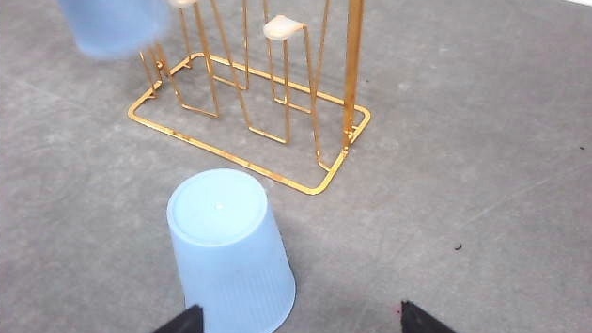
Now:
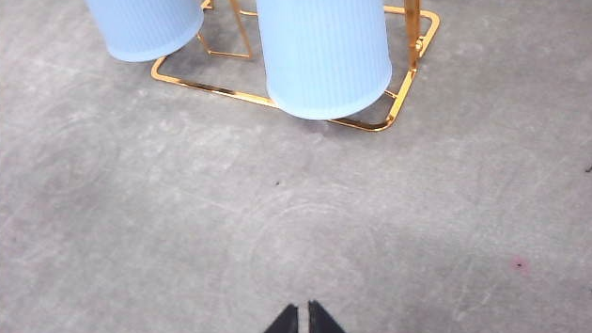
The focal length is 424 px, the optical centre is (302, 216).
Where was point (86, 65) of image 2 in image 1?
[68, 94]
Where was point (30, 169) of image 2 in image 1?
[1, 179]
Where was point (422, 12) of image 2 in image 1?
[357, 107]
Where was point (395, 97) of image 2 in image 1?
[328, 170]
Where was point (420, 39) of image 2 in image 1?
[353, 128]
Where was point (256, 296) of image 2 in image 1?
hidden
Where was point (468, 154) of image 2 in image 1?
[375, 224]
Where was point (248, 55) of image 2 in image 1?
[215, 114]
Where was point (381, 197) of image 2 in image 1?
[306, 247]
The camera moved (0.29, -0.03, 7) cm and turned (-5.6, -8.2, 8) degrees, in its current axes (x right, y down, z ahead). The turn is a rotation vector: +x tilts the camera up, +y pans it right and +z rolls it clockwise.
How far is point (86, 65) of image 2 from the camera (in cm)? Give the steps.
In image 1: (68, 94)
Lens distortion: small
With the camera's turn undone = (68, 94) rotated by (5.6, 8.2, -8) degrees = (120, 87)
Disparity in x = 120 - 86 = 34 px
Pixels from centre = 120 - 302 = -182 px
Depth = (focal length * move right - pixels from centre * move ahead) / disparity = (424 * 0.29 - (-182) * 7) / 34 = (122.96 - (-1274)) / 34 = 1396.96 / 34 = 41.1 cm
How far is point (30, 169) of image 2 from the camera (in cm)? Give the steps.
In image 1: (1, 179)
Lens distortion: small
With the camera's turn undone = (1, 179) rotated by (5.6, 8.2, -8) degrees = (78, 177)
Disparity in x = 78 - 30 = 48 px
Pixels from centre = 78 - 302 = -224 px
Depth = (focal length * move right - pixels from centre * move ahead) / disparity = (424 * 0.29 - (-224) * 7) / 48 = (122.96 - (-1568)) / 48 = 1690.96 / 48 = 35.2 cm
